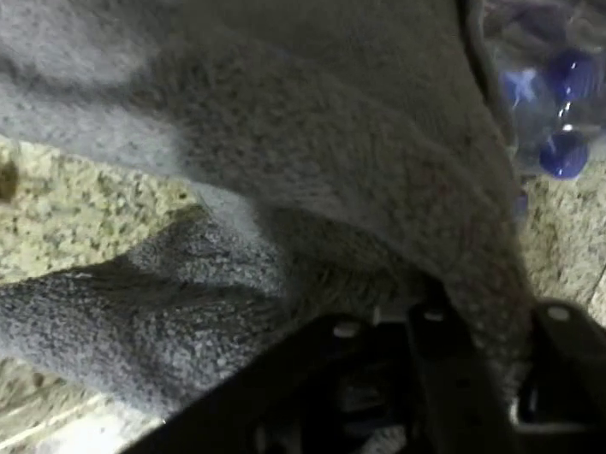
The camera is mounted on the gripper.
1. Between point (567, 58) and point (392, 450), which is at greater depth?
The farther one is point (567, 58).
2. How far does point (357, 162) lie from the point of view of this shot, in cm?
It's roughly 12.7 cm from the lens.
3. Does point (588, 256) appear closer to the camera than point (551, 343) in this picture?
no
4. Quick one: depth of point (173, 59), in cm?
The camera is 13.0 cm from point (173, 59).
5. How far is point (508, 426) from where the picture was taken, in cm?
8.7 cm.
6. dist point (588, 256) to point (173, 59), in cm?
About 57.4 cm.
